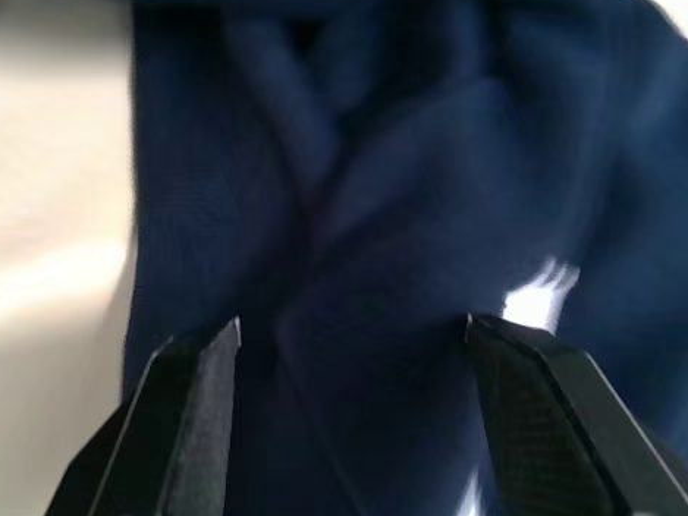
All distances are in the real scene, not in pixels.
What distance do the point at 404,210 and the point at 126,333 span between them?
0.059 m

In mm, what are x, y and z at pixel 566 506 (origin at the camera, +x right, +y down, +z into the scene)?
(26, 29, 68)

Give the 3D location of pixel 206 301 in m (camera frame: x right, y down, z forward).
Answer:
(-0.027, 0.009, 0.113)

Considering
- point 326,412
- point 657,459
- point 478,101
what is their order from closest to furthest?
point 657,459, point 326,412, point 478,101

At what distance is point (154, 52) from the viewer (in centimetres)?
13.4

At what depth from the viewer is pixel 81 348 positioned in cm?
10.8

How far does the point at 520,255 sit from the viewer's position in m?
0.113

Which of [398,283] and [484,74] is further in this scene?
[484,74]

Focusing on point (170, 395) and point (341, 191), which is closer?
point (170, 395)

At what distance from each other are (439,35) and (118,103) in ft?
0.244

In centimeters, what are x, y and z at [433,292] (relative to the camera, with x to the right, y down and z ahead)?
(1.6, 0.6, 10.3)

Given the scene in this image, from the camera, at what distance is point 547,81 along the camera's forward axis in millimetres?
132

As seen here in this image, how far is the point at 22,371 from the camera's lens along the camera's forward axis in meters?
0.103

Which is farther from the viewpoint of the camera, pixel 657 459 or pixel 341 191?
pixel 341 191

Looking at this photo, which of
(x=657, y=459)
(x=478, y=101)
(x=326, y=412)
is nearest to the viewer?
(x=657, y=459)

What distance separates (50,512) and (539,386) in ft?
0.195

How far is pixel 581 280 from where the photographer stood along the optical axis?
0.133m

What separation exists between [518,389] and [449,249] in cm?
3.2

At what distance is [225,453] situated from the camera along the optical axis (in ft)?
0.276

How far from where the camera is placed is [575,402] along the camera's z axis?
6.9 centimetres

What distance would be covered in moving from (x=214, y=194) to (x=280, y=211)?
1.5 cm

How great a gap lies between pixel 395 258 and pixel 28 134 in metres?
0.081

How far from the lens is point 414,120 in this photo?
120mm
